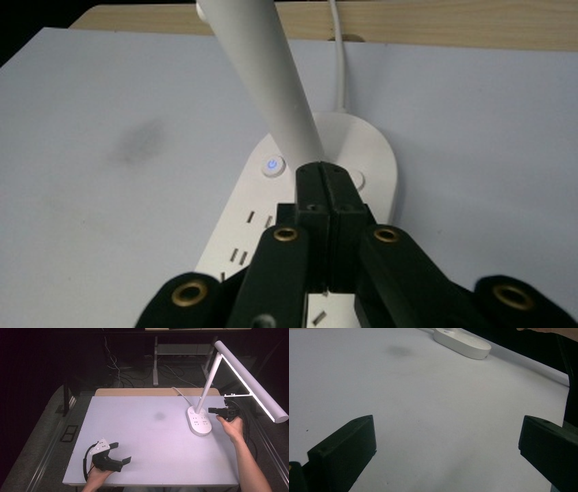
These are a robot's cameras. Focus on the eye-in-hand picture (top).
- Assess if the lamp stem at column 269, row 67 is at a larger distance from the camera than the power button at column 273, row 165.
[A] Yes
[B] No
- B
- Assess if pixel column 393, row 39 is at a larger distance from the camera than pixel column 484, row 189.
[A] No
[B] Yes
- B
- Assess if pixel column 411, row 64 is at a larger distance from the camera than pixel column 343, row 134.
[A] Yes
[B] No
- A
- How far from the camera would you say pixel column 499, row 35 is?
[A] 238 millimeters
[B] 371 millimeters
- A
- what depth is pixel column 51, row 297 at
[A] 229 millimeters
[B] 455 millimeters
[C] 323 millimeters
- A
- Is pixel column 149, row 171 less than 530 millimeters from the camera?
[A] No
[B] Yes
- B
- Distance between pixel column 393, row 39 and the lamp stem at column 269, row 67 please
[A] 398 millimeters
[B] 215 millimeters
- B
